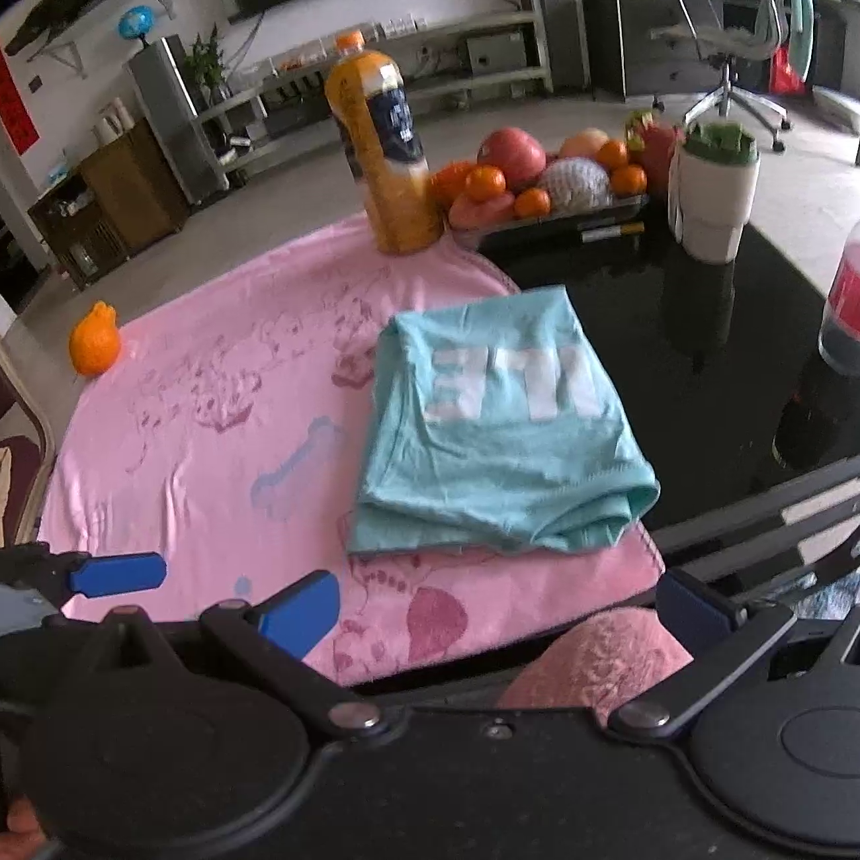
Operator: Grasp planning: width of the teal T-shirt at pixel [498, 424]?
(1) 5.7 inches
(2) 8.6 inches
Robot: (2) 8.6 inches
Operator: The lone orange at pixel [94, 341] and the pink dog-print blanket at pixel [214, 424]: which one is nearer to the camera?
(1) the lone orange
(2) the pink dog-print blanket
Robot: (2) the pink dog-print blanket
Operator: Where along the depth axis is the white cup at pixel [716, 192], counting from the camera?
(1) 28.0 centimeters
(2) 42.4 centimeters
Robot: (2) 42.4 centimeters
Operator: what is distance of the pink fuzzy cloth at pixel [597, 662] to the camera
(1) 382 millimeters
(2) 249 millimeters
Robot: (2) 249 millimeters
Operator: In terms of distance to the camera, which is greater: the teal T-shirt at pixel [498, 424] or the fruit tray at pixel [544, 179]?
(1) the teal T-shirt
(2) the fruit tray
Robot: (2) the fruit tray
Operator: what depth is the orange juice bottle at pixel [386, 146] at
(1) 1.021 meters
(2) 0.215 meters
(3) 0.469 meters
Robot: (3) 0.469 meters
